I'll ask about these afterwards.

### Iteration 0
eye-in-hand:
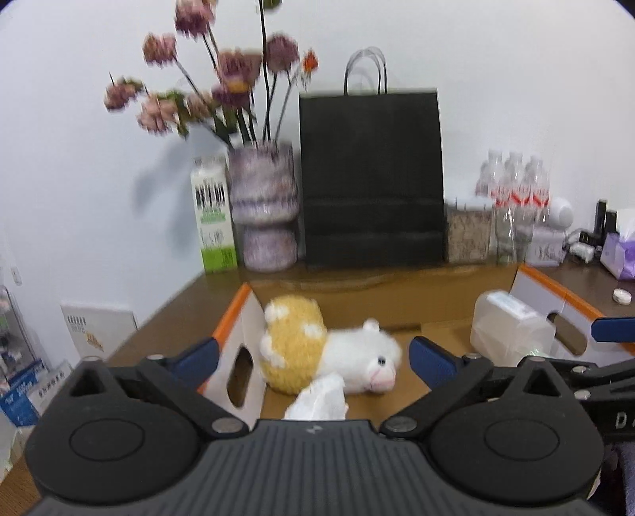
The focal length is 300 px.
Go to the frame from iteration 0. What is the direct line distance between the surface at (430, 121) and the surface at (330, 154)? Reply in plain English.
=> A straight line from the surface at (430, 121) to the surface at (330, 154) would be 19 centimetres long.
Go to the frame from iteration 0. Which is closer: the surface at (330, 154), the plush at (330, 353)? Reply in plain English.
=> Checking the surface at (330, 154) against the plush at (330, 353), the one with less depth is the plush at (330, 353).

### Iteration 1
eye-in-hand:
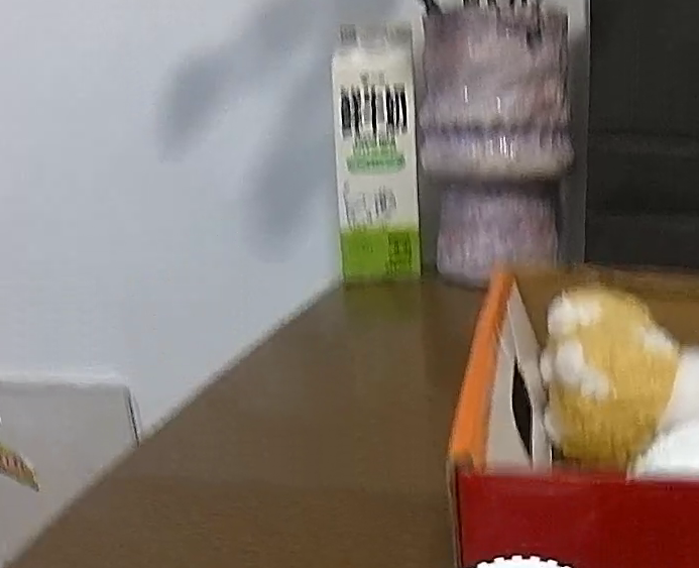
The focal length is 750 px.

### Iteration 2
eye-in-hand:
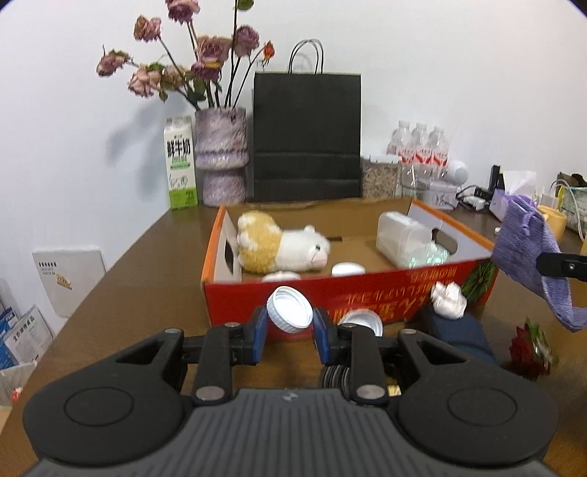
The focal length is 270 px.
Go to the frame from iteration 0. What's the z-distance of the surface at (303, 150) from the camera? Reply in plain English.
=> The camera depth at the surface at (303, 150) is 50 centimetres.
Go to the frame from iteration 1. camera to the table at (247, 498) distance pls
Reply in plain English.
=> The distance between the lens and the table at (247, 498) is 33 centimetres.

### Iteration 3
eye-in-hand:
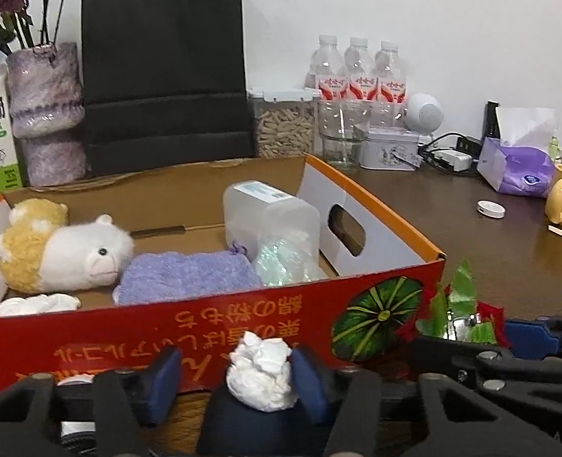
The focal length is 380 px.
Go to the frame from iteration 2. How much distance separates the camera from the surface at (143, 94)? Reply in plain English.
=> Along the camera's viewing axis, the surface at (143, 94) is 44 centimetres out.
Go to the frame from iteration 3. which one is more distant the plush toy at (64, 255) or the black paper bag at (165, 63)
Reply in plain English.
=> Of the plush toy at (64, 255) and the black paper bag at (165, 63), the one sitting further away is the black paper bag.
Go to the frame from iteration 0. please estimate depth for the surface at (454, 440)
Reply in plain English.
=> The distance from the camera to the surface at (454, 440) comes out to 5 centimetres.
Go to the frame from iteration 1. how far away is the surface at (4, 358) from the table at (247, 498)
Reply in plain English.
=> The distance of the table at (247, 498) from the surface at (4, 358) is about 86 centimetres.
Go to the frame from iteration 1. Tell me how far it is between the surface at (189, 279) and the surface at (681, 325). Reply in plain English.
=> Straight-line distance, the surface at (189, 279) to the surface at (681, 325): 64 centimetres.
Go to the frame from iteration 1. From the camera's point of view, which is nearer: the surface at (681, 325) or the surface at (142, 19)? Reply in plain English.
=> Of the surface at (142, 19) and the surface at (681, 325), the one nearer the lens is the surface at (681, 325).
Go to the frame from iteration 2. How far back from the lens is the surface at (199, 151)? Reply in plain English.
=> The depth of the surface at (199, 151) is 61 centimetres.
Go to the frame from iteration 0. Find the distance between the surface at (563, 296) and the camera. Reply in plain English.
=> Along the camera's viewing axis, the surface at (563, 296) is 22 centimetres out.
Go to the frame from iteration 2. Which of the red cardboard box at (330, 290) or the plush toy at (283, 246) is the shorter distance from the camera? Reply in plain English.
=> For the red cardboard box at (330, 290) versus the plush toy at (283, 246), closer to the camera is the red cardboard box.
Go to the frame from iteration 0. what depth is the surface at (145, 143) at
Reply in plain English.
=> In camera coordinates, the surface at (145, 143) has a depth of 63 centimetres.
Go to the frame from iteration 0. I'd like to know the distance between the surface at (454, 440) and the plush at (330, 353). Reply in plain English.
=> Between the surface at (454, 440) and the plush at (330, 353), the distance is 18 centimetres.
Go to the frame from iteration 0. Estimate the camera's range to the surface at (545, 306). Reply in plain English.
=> Measured from the camera, the surface at (545, 306) is 25 centimetres away.
